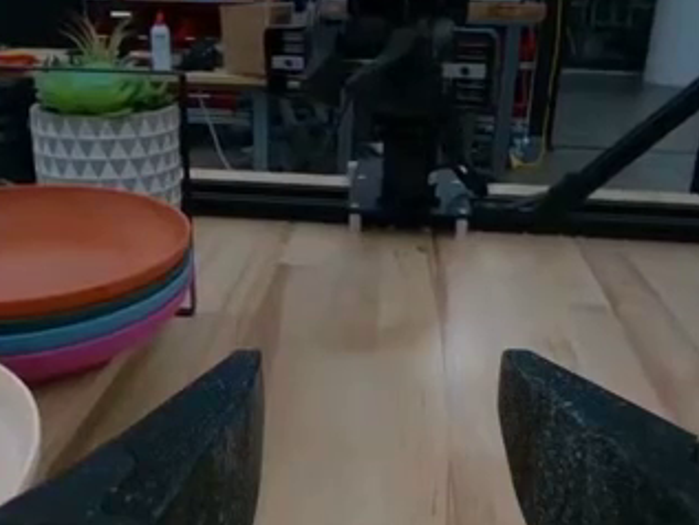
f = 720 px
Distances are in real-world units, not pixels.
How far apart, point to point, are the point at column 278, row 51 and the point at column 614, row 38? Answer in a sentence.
The point at column 278, row 51 and the point at column 614, row 38 are 498.2 cm apart.
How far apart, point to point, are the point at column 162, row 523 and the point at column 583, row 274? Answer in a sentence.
The point at column 162, row 523 and the point at column 583, row 274 are 61.6 cm apart.
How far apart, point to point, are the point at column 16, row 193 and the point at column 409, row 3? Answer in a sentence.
The point at column 16, row 193 and the point at column 409, row 3 are 31.0 cm apart.
